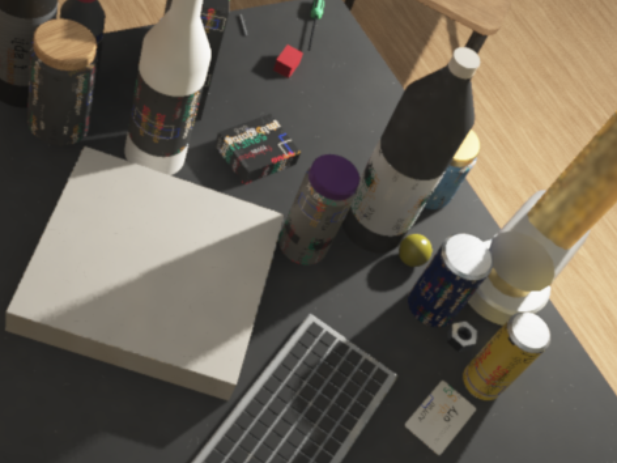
camera proximity the block @ 288,62 vs the keyboard @ 279,447:
The keyboard
the jar @ 62,81 z-depth:
4 ft
the box @ 256,148 depth (from camera):
4 ft
further back: the spot at 566,313 or the spot at 111,79:
The spot at 566,313
true distance the block @ 288,62 to the keyboard @ 279,447:
2 ft
3D dist the box @ 256,148 to the jar @ 62,81:
1 ft
